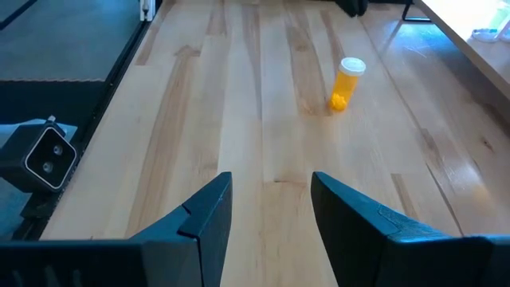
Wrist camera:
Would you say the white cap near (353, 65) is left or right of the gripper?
Right
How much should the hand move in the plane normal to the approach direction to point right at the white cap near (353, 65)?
Right: 0.095 m, then up: 0.037 m
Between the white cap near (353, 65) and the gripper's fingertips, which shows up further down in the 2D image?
The gripper's fingertips
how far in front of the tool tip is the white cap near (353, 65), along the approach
0.195 m
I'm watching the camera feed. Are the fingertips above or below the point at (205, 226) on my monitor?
Above
